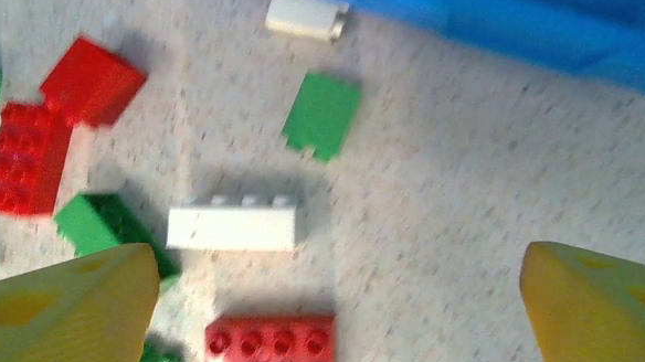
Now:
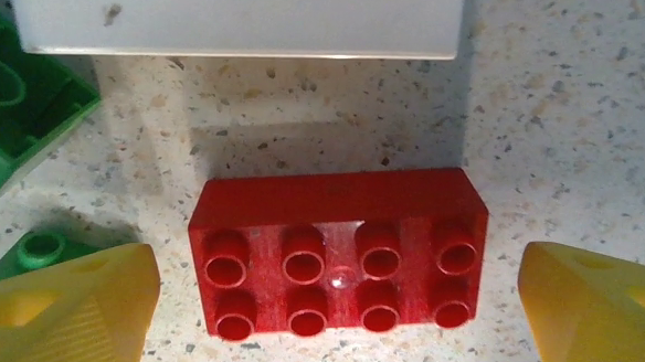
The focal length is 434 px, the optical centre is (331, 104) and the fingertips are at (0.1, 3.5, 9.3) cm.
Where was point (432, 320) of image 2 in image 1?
out of view
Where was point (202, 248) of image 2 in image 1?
[208, 339]
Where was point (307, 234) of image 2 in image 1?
[254, 334]
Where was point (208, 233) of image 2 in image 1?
[212, 333]
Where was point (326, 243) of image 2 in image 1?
[261, 339]
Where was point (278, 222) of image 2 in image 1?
[243, 329]
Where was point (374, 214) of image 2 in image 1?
[283, 326]
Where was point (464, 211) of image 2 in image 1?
[322, 325]
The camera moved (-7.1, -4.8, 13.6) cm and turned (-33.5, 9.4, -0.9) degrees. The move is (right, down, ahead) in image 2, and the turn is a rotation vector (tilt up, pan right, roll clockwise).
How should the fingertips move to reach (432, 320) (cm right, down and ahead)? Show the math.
Same point in image 1: out of view, so can't triangulate
Depth by eye: about 9.9 cm
Right of the camera = (x - centre x) * depth / focal length = (432 - 331) * 9.9 / 434 = 2.3 cm
Down from the camera = (y - centre y) * depth / focal length = (320 - 104) * 9.9 / 434 = 4.9 cm
Offset = (right, down, depth) - fingertips = (2.3, 4.9, 9.9) - (0.1, 3.5, 9.3) = (2.2, 1.4, 0.6) cm
Between the fingers? maybe
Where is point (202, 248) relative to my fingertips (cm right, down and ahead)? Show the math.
Same point in image 1: (208, 339)
Lens distortion: small
Corrected for the turn = (208, 339) rotated by (33.5, -9.4, 0.9) degrees = (144, 68)
Parallax in y = 68 - 248 = -180 px
Pixels from centre = 68 - 104 = -36 px
Depth = (focal length * move down - pixels from centre * move ahead) / parallax = (434 * (-4.8) - (-36) * 13.6) / (-180) = (-2083.2 - (-489.6)) / (-180) = -1593.6 / (-180) = 8.9 cm
Right of the camera = (x - centre x) * depth / focal length = (202 - 331) * 8.9 / 434 = -2.6 cm
Down from the camera = (y - centre y) * depth / focal length = (248 - 104) * 8.9 / 434 = 3.0 cm
Offset = (right, down, depth) - fingertips = (-2.6, 3.0, 8.9) - (0.1, 3.5, 9.3) = (-2.7, -0.5, -0.4) cm
Between the fingers? maybe
